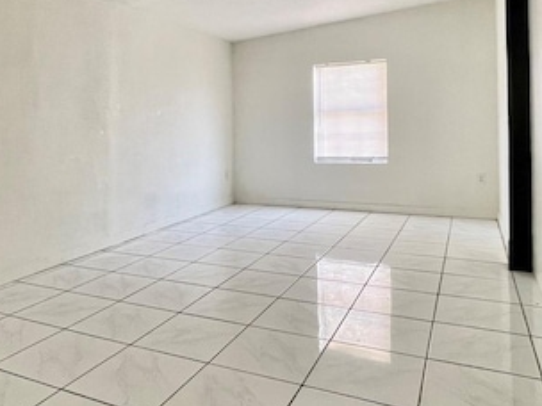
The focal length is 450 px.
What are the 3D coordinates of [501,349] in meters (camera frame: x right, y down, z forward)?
(1.01, 0.62, 2.26)

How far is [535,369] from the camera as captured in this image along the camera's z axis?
82.7 inches

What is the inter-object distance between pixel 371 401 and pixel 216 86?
182 inches

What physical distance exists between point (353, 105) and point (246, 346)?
405 cm

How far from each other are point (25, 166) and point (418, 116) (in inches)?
164

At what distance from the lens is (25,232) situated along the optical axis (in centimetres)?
322

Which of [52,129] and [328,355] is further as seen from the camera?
[52,129]

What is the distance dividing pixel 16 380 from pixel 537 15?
3.28 m

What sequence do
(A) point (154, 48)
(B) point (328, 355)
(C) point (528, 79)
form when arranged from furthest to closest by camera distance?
(A) point (154, 48) > (C) point (528, 79) > (B) point (328, 355)

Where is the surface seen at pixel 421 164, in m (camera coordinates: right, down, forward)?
(1.71, -0.50, 5.38)

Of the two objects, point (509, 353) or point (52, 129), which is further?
point (52, 129)

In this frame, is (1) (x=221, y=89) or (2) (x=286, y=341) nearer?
(2) (x=286, y=341)

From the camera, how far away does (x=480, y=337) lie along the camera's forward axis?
2.38 metres

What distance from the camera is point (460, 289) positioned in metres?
3.03

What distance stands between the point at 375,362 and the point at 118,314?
1.40 metres

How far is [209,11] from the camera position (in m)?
4.42

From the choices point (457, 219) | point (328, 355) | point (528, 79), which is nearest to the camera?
point (328, 355)

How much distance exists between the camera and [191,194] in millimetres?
5358

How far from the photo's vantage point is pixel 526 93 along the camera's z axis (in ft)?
10.1

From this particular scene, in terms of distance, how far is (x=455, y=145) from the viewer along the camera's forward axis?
5205 millimetres

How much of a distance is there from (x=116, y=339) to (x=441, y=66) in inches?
176

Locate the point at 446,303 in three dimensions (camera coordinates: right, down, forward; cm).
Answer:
(98, 54, 280)

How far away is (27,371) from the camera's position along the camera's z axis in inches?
78.6
